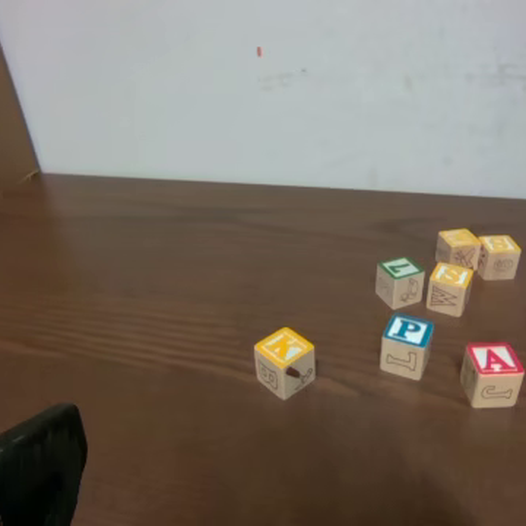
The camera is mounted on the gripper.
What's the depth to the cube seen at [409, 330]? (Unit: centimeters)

33.1 centimetres

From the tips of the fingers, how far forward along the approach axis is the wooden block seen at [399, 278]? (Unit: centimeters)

27.2 centimetres

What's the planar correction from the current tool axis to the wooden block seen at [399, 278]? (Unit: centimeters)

Right 7.2 centimetres, down 10.9 centimetres

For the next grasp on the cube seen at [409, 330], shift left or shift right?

Right

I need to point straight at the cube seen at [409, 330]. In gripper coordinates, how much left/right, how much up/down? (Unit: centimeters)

Right 6.9 centimetres, down 11.6 centimetres

